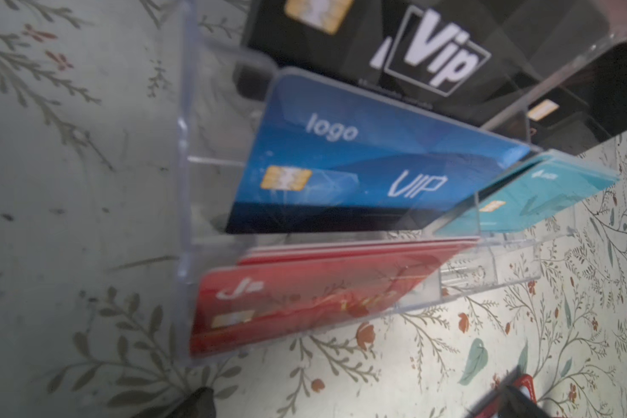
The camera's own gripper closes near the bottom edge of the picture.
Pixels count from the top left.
Estimate the distance between the camera and the red card @ (259, 301).
Answer:
0.078 meters
What left-right shift would put the TCP in line with the red card @ (259, 301)?
Answer:
Left by 0.025 meters
